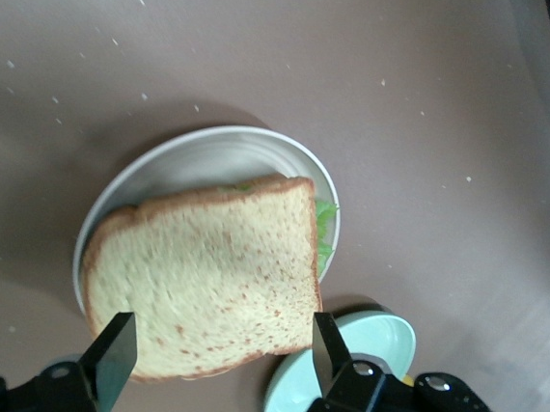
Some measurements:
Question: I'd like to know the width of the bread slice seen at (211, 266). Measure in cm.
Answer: 15 cm

